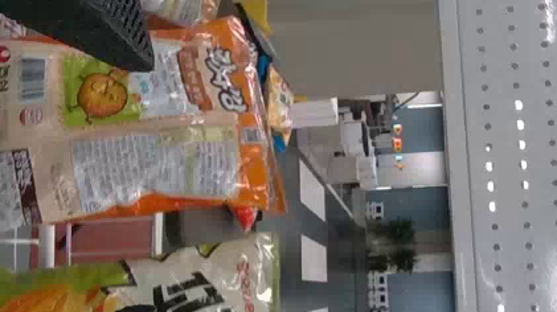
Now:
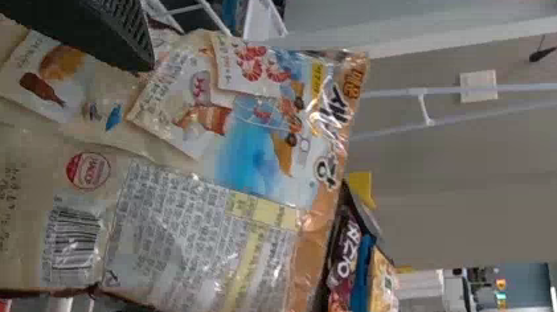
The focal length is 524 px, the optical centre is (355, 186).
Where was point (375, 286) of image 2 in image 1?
[270, 99]
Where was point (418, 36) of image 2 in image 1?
out of view
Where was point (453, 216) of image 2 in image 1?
[343, 45]
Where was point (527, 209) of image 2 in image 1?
[408, 40]
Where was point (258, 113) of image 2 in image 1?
out of view
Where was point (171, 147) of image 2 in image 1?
out of view
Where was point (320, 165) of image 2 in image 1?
out of view
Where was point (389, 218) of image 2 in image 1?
[286, 46]
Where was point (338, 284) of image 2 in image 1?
hidden
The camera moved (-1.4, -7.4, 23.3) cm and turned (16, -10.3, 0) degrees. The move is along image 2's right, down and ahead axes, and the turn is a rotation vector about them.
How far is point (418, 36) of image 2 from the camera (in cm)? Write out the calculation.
In image 1: out of view, so can't triangulate
Estimated depth ≈ 29.7 cm
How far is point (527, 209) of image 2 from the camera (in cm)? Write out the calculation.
In image 1: (408, 40)
Lens distortion: small
Without the rotation = (408, 40) rotated by (-16, 10.3, 0) degrees = (503, 188)
Parallax in x = 503 − 527 = -24 px
Pixels from centre = 503 − 355 = 148 px
Depth = (focal length × move right − pixels from centre × move ahead) / parallax = (524 × (-1.4) − 148 × 23.3) / (-24) = (-733.6 − 3448.4) / (-24) = -4182 / (-24) = 174.2 cm
